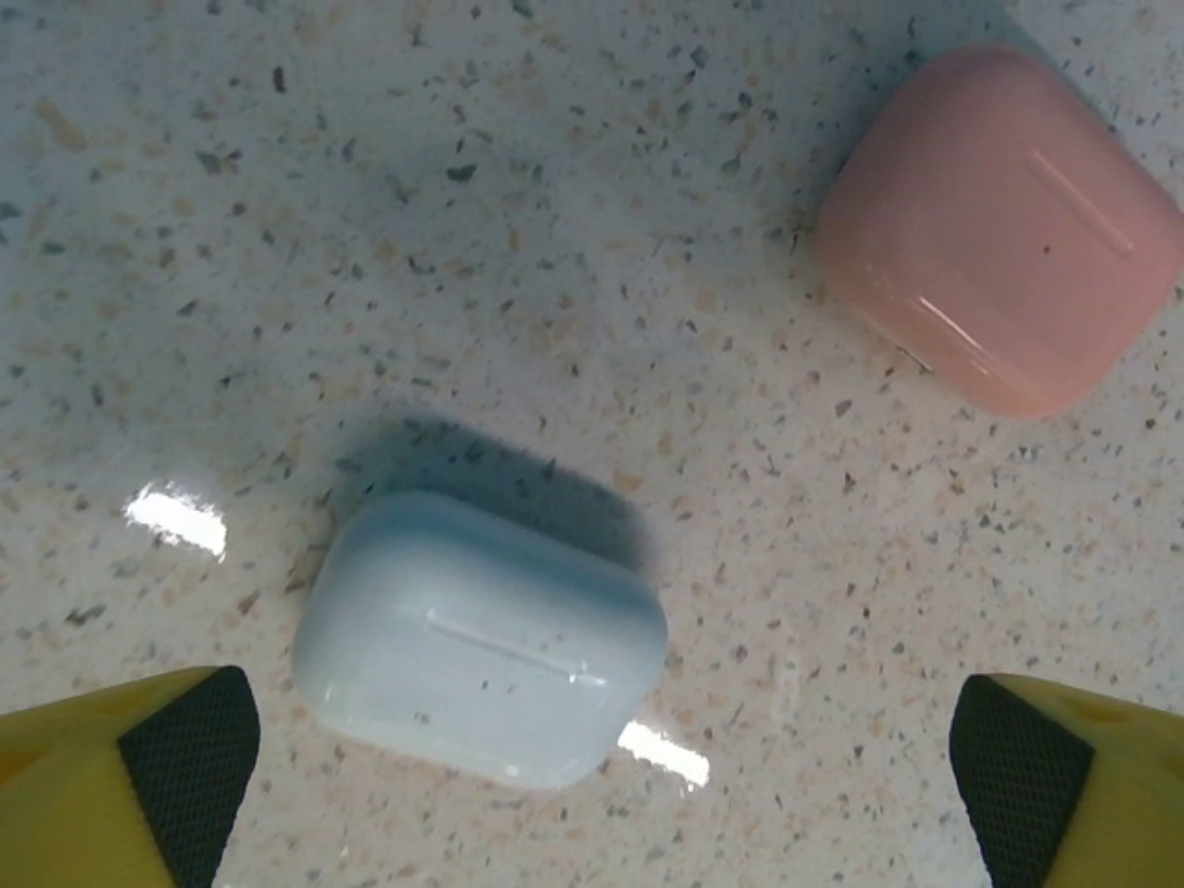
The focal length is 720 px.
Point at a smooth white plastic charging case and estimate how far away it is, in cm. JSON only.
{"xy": [467, 642], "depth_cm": 11.7}
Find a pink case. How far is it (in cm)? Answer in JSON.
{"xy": [992, 230], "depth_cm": 10.7}
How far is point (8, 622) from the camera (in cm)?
12.0
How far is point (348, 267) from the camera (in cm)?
11.3
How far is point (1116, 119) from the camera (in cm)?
12.7
